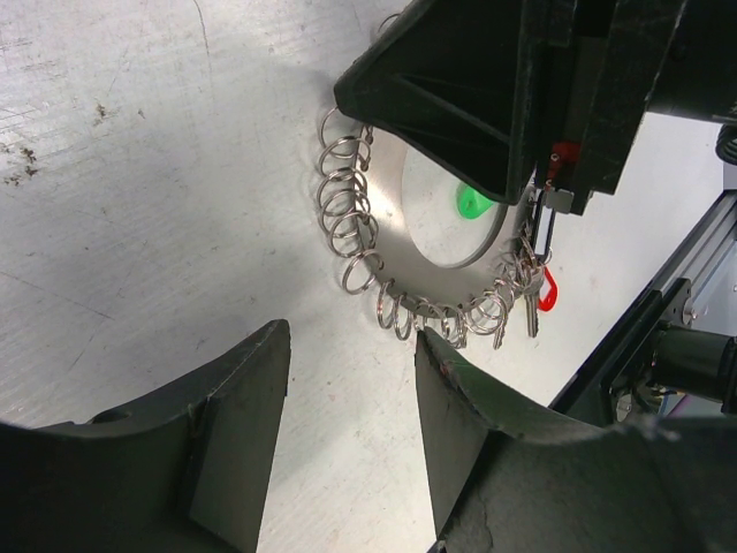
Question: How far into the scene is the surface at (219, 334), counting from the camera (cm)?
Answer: From the viewpoint of this photo, the surface at (219, 334) is 16.9 centimeters away.

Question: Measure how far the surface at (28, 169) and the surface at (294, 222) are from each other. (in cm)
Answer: Measured in 3D, the distance from the surface at (28, 169) to the surface at (294, 222) is 8.8 centimeters.

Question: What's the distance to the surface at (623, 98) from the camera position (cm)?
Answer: Looking through the camera, the surface at (623, 98) is about 9.0 centimeters away.

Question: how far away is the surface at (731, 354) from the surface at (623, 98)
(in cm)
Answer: The direct distance between the surface at (623, 98) and the surface at (731, 354) works out to 41.1 centimeters.

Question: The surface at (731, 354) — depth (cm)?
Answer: From where the picture was taken, the surface at (731, 354) is about 38.8 centimeters away.

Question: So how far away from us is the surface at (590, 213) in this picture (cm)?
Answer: In camera coordinates, the surface at (590, 213) has a depth of 33.5 centimeters.

